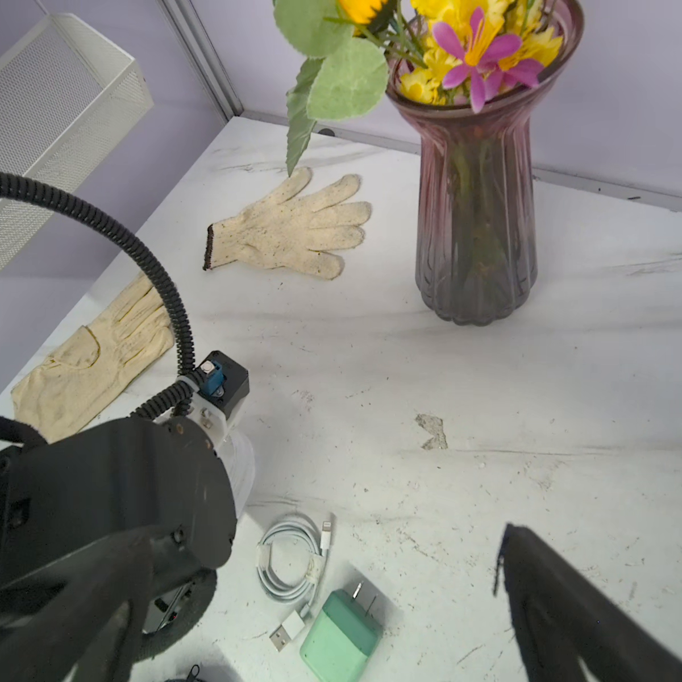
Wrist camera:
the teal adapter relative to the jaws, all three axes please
right: 15 millimeters / down: 202 millimeters / forward: 87 millimeters
